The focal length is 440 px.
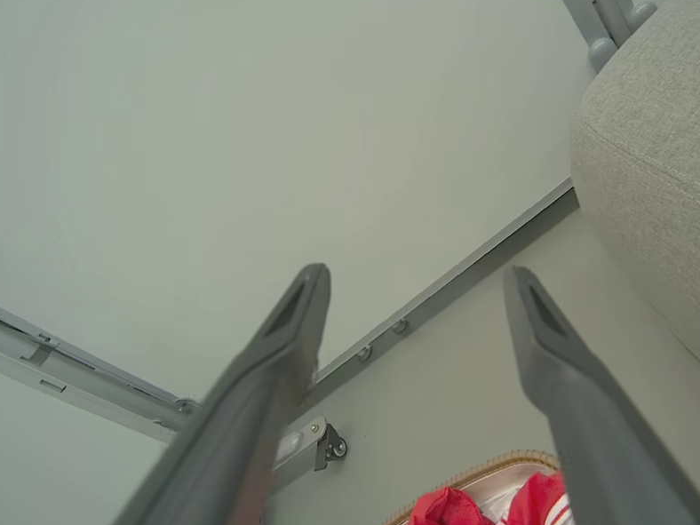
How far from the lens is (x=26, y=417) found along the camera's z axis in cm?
67.1

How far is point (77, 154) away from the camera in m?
0.630

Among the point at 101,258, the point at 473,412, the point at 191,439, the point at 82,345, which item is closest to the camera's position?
the point at 191,439

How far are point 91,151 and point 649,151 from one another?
0.670 metres

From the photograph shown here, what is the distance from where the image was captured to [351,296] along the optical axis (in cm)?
79.3

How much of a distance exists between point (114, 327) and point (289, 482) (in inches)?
17.47

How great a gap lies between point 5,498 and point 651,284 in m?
0.783

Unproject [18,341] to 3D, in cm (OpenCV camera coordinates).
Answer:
(-54.5, 13.0, 77.1)

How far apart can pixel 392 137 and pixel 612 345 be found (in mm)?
419

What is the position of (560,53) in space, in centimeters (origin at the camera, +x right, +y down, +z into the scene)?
(29.5, -29.4, 56.6)

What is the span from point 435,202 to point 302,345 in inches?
24.83

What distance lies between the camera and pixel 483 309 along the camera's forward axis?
2.491 ft

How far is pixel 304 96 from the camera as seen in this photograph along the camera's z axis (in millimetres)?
600

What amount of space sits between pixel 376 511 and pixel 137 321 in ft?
1.682

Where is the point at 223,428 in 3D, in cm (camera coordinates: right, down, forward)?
(-1.9, 2.6, 7.1)

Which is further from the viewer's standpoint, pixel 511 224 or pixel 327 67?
pixel 511 224

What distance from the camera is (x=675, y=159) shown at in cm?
24.0

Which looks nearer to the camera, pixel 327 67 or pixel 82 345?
pixel 327 67

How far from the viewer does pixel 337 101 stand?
23.77 inches

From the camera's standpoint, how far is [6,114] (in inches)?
23.28

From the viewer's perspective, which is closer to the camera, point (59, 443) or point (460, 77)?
point (460, 77)

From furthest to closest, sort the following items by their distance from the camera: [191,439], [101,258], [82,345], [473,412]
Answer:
1. [82,345]
2. [101,258]
3. [473,412]
4. [191,439]

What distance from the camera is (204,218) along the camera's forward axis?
0.698 metres
